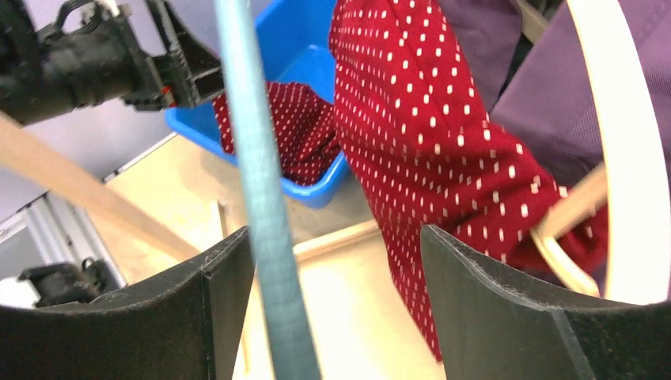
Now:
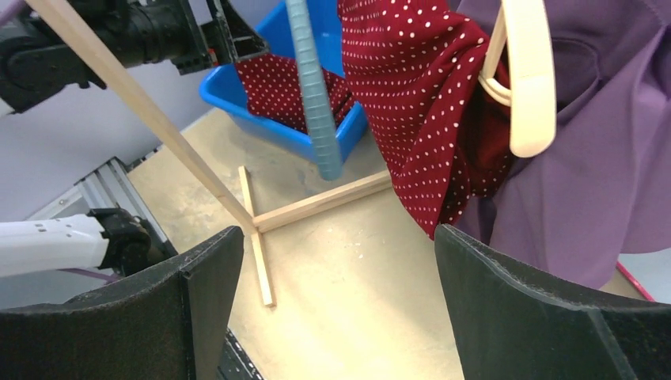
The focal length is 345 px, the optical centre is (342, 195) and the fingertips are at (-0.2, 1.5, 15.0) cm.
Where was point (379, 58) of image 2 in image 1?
[385, 147]
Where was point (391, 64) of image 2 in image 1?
[399, 158]
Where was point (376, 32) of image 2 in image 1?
[383, 117]
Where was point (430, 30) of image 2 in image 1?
[463, 150]
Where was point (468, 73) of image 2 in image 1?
[518, 227]
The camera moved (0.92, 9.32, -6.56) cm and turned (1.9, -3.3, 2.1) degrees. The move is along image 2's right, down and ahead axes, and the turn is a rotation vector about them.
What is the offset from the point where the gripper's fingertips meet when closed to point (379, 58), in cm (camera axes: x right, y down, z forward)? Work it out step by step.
In image 1: (385, 147)
Lens distortion: small
Without the rotation = (385, 147) rotated by (-1.9, 3.3, -2.1) degrees = (404, 156)
Parallax in y = 156 - 58 = 98 px
Pixels from centre = 156 - 195 = -39 px
Depth = (focal length × move down - pixels from centre × move ahead) / parallax = (345 × 9.32 - (-39) × (-6.56)) / 98 = (3215.4 - 255.84) / 98 = 2959.56 / 98 = 30.2 cm
Right of the camera = (x - centre x) × depth / focal length = (379 - 342) × 30.2 / 345 = 3.2 cm
Down from the camera = (y - centre y) × depth / focal length = (58 - 195) × 30.2 / 345 = -12.0 cm
From the fingertips = (right, down, depth) - fingertips = (3.2, -12.0, 30.2) - (-0.2, 1.5, 15.0) = (3.4, -13.5, 15.2) cm
Between the fingers? no
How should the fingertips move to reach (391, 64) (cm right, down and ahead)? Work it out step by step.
In image 1: (399, 158)
Lens distortion: small
Without the rotation = (399, 158) rotated by (-1.9, 3.3, -2.1) degrees = (418, 167)
Parallax in y = 167 - 64 = 103 px
Pixels from centre = 167 - 195 = -28 px
Depth = (focal length × move down - pixels from centre × move ahead) / parallax = (345 × 9.32 - (-28) × (-6.56)) / 103 = (3215.4 - 183.68) / 103 = 3031.72 / 103 = 29.4 cm
Right of the camera = (x - centre x) × depth / focal length = (391 - 342) × 29.4 / 345 = 4.2 cm
Down from the camera = (y - centre y) × depth / focal length = (64 - 195) × 29.4 / 345 = -11.2 cm
From the fingertips = (right, down, depth) - fingertips = (4.2, -11.2, 29.4) - (-0.2, 1.5, 15.0) = (4.4, -12.7, 14.4) cm
Between the fingers? no
